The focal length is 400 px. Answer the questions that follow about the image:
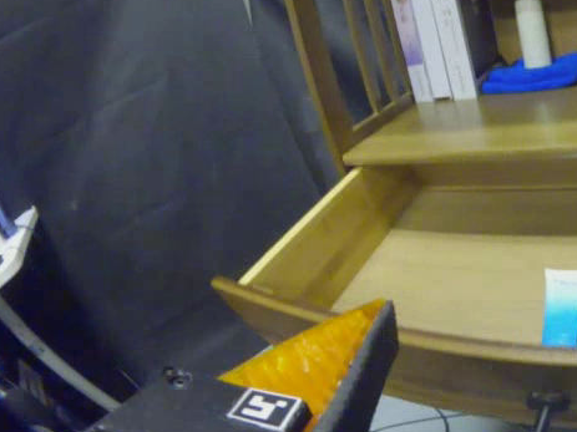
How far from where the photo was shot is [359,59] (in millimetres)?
454

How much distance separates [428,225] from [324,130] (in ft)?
0.565

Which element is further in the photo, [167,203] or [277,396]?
[167,203]

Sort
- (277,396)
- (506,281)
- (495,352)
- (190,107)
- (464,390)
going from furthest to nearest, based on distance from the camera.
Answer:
1. (190,107)
2. (506,281)
3. (464,390)
4. (495,352)
5. (277,396)

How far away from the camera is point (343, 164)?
439 mm

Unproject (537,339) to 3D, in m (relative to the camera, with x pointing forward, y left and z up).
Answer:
(0.252, -0.173, -0.118)

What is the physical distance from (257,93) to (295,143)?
9.36 inches

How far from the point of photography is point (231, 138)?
1204 mm

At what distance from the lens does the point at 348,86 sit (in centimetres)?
109.3

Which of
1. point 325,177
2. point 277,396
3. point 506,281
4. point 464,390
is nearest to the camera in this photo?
point 277,396

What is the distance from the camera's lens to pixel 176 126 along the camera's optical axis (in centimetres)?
108.8

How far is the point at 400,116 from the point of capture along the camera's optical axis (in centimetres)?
50.0

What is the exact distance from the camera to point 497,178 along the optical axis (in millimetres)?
433

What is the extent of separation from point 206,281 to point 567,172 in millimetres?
1080

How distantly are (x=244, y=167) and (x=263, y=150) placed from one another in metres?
0.092

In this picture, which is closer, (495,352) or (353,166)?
(495,352)

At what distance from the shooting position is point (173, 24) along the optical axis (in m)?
0.993

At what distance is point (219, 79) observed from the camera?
113.2 centimetres

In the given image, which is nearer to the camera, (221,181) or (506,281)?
(506,281)

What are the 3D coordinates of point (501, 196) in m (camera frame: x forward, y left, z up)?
(0.428, -0.251, 0.024)

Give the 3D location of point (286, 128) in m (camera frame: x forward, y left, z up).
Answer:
(1.306, 0.016, 0.318)

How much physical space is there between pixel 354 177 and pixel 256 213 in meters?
0.897

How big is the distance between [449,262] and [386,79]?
29.3 centimetres
